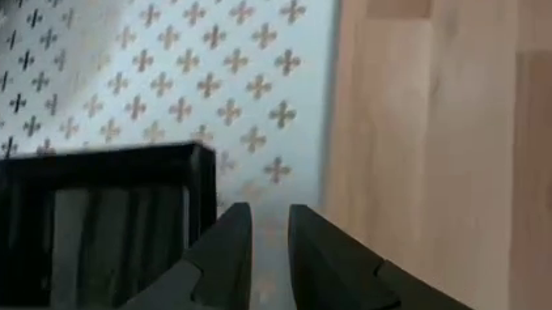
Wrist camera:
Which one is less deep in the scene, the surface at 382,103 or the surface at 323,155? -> The surface at 323,155
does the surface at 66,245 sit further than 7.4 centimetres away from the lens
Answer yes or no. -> Yes
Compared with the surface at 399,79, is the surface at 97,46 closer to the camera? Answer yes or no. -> Yes
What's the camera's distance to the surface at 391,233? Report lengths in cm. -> 24.5 centimetres
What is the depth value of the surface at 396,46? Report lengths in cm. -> 26.2 centimetres
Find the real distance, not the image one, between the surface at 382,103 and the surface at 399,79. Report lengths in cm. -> 1.8 centimetres
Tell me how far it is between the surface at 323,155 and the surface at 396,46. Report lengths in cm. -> 16.6 centimetres
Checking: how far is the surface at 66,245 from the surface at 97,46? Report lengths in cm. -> 6.7 centimetres
